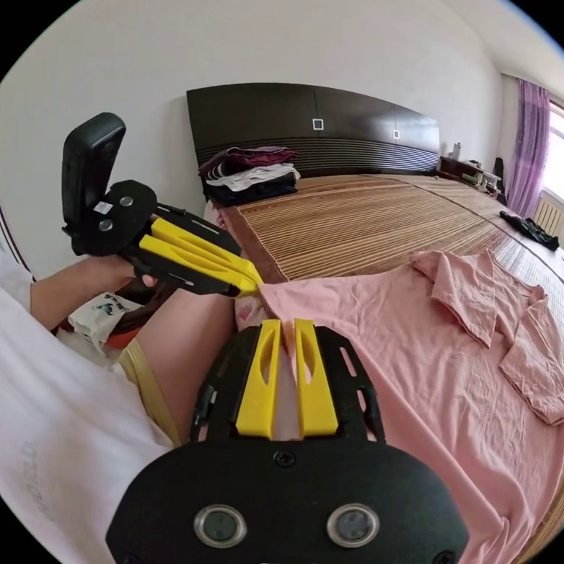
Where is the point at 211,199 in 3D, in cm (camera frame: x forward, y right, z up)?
(98.8, -36.7, 43.4)

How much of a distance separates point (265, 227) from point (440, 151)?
8.502 feet

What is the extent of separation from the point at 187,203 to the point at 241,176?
618 millimetres

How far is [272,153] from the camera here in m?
0.774

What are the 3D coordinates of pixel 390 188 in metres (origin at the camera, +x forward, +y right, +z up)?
(0.930, 0.568, 0.504)

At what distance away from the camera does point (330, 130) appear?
3.777ft

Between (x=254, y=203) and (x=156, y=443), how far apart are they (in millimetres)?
806

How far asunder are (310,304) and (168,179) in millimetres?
1212

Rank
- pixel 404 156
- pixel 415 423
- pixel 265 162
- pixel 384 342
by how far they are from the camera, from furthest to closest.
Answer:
pixel 404 156
pixel 265 162
pixel 384 342
pixel 415 423

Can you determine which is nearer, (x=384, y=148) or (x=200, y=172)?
(x=200, y=172)

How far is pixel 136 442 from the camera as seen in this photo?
0.177 metres

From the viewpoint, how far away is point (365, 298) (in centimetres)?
35.2

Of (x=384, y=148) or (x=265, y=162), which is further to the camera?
(x=384, y=148)

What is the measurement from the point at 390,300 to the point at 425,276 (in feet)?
0.420

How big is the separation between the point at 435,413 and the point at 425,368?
0.227ft

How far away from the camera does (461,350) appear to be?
24.0 cm

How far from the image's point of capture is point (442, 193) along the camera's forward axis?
0.950 metres

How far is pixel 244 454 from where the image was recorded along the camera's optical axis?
4.2 cm

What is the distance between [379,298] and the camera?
1.146ft

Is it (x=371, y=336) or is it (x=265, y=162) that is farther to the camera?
(x=265, y=162)

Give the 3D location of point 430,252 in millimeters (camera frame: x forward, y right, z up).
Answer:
(375, 327, 70)

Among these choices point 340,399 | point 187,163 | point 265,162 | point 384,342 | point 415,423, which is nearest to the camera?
point 340,399

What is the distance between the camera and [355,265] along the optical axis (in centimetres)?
43.9
